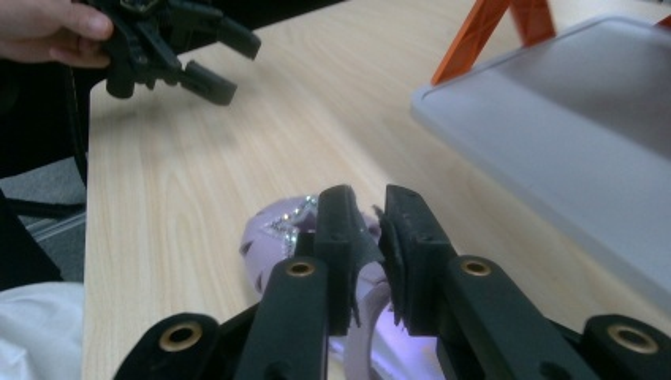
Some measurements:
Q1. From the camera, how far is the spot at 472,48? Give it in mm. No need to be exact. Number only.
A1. 288

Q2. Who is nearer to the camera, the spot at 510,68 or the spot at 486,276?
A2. spot at 486,276

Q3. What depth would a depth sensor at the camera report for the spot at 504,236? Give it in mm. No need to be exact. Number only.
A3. 198

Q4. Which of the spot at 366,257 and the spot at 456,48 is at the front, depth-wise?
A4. spot at 366,257

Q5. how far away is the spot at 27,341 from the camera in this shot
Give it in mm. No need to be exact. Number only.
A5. 276

